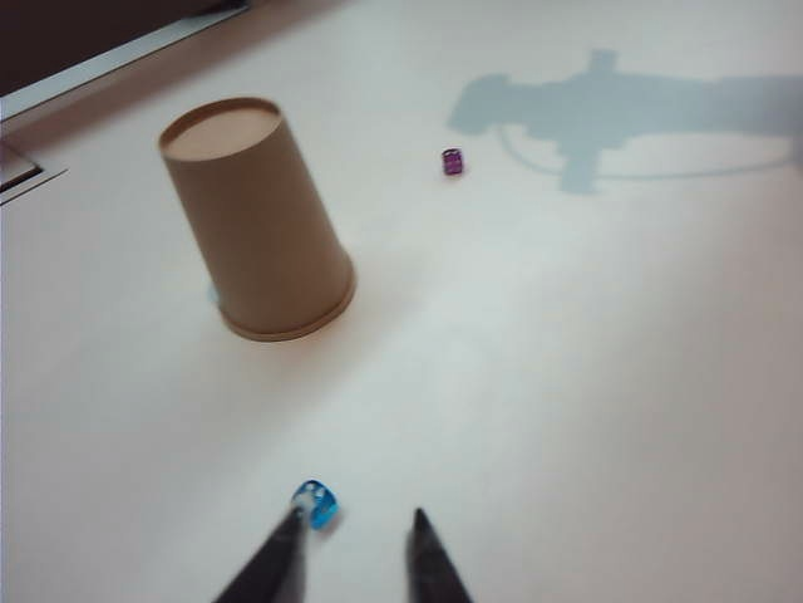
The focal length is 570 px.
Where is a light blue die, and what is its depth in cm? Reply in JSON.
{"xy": [315, 504], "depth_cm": 20.0}
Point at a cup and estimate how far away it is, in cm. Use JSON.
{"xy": [257, 225], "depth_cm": 23.6}
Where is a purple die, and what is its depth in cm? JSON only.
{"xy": [453, 162], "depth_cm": 34.9}
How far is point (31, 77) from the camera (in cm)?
50.6
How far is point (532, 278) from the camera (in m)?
0.280
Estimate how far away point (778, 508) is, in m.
0.187
